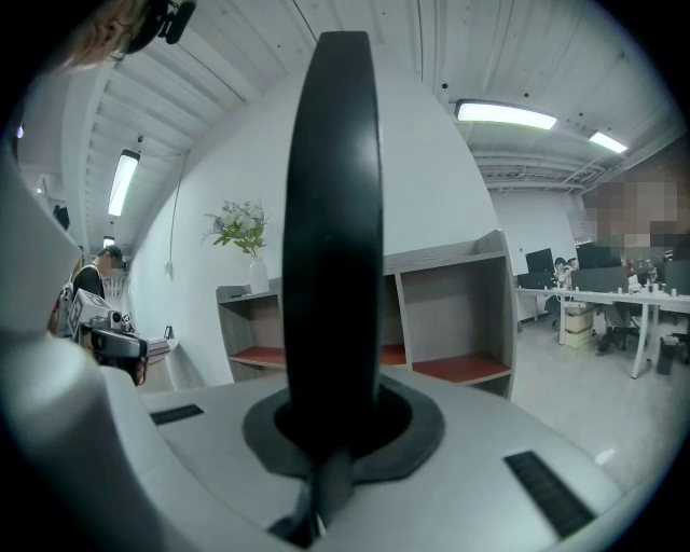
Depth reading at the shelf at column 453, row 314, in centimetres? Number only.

40.7

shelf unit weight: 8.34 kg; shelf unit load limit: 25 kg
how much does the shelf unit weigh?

the shelf unit weighs 8.34 kg.

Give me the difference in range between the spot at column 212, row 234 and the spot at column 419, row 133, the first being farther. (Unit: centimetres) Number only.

30.1

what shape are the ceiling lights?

long rectangles

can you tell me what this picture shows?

a fisheye view of an office with a tall black object up close, a wooden shelf unit behind it, desks on the right and a person on the left.

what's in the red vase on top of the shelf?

the vase is white, with flowers and leaves

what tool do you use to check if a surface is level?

a spirit level

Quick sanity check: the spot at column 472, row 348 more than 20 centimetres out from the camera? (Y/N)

Y.

